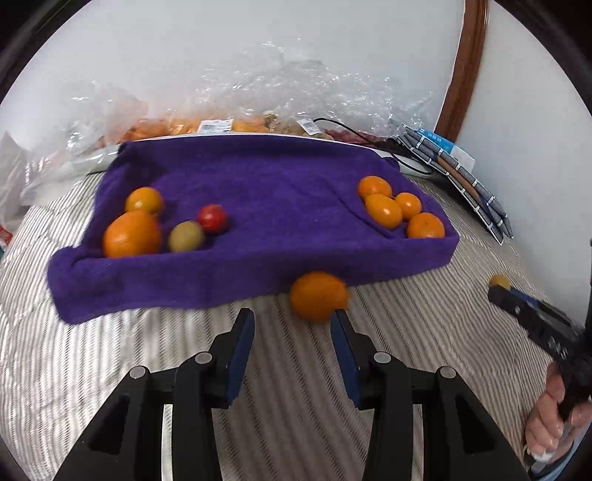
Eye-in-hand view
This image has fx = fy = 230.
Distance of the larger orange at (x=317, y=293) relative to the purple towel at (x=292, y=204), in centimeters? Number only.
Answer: 11.6
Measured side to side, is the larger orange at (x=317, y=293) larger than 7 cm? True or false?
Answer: false
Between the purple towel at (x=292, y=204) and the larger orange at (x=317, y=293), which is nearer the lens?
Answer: larger orange
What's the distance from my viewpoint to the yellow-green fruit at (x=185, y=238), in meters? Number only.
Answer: 0.145
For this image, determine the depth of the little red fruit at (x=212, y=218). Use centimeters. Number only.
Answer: 16.6
